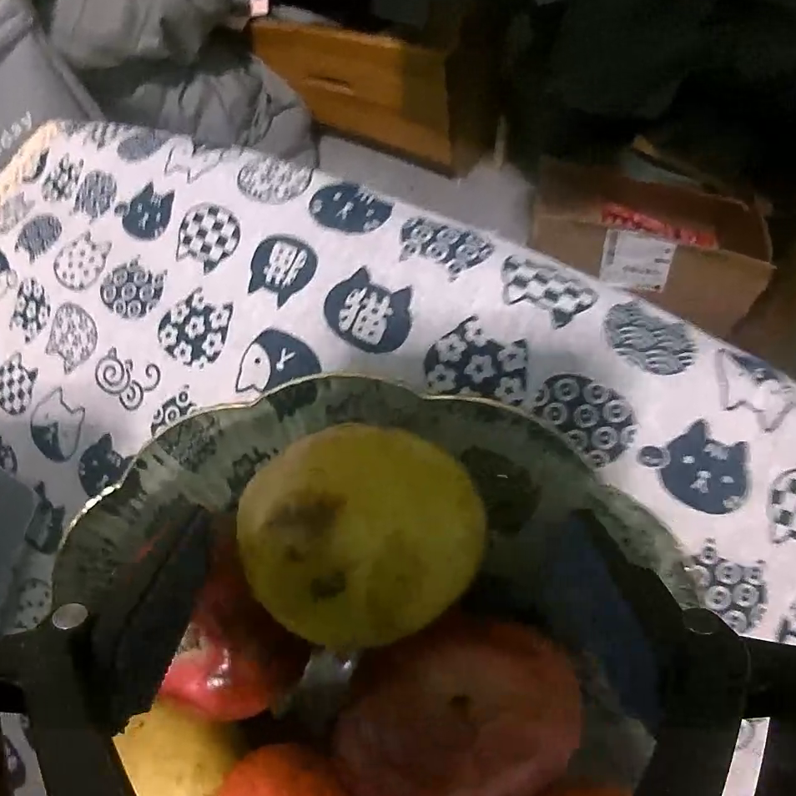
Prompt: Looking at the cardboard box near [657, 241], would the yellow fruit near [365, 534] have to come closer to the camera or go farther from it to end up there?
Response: Farther

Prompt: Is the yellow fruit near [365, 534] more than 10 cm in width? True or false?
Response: False

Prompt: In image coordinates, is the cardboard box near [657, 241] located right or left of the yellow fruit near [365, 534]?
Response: Right

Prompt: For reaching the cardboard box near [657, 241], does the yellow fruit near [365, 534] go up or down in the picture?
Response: Up

